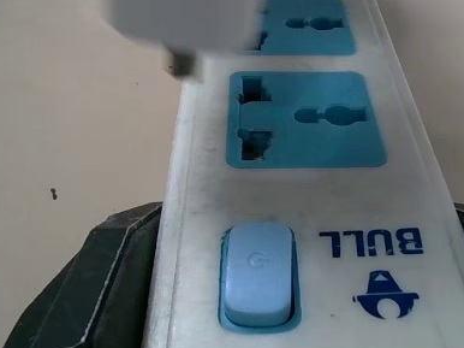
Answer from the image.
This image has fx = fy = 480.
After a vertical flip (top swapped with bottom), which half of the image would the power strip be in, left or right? Right.
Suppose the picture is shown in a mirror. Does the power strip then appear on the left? Yes.
